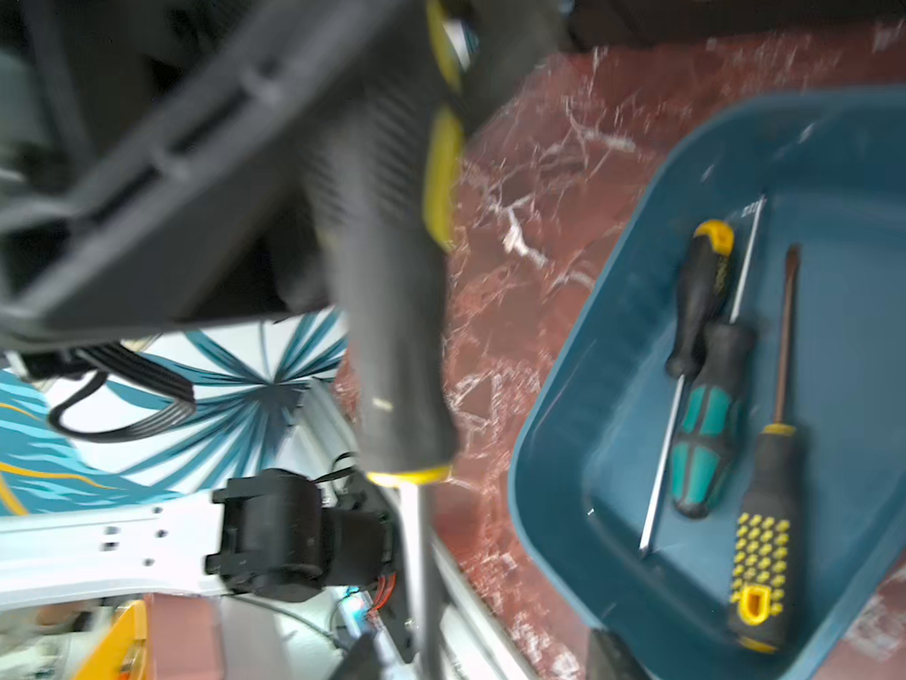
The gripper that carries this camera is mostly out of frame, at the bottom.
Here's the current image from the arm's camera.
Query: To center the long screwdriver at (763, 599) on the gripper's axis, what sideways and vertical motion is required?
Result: 12.3 cm right, 7.8 cm down
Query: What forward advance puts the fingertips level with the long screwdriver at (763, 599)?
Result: Around 8.1 cm
